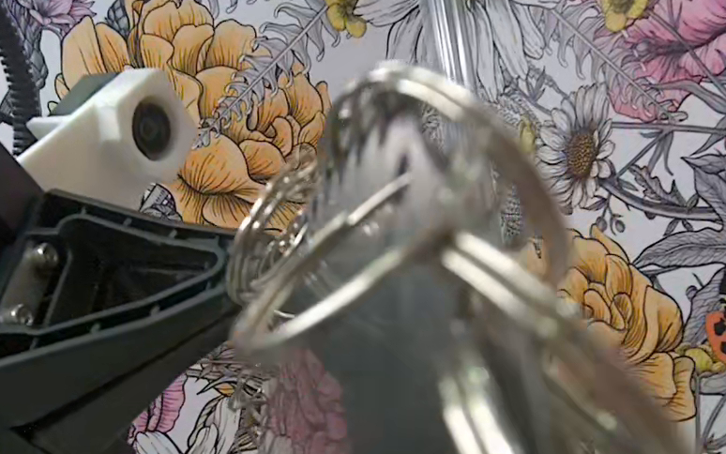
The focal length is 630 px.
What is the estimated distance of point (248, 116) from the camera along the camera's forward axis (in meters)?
0.775

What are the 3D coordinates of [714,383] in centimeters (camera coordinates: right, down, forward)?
(33.3, 14.5, 62.7)

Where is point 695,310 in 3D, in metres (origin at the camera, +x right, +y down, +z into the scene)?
(0.317, 0.081, 0.638)

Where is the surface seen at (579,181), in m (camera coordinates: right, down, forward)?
(0.240, -0.041, 0.753)

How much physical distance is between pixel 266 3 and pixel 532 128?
0.354 m

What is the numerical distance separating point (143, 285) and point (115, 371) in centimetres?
3.5

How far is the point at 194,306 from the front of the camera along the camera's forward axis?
0.151 metres

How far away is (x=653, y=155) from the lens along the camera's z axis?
2.176 feet

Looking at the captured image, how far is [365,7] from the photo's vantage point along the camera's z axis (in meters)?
0.859

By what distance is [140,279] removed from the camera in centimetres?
18.2

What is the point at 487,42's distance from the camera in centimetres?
86.7

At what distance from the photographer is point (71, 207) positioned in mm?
182

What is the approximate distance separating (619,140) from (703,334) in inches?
7.92

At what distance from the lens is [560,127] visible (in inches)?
30.35

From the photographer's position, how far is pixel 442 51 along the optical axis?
0.885 metres
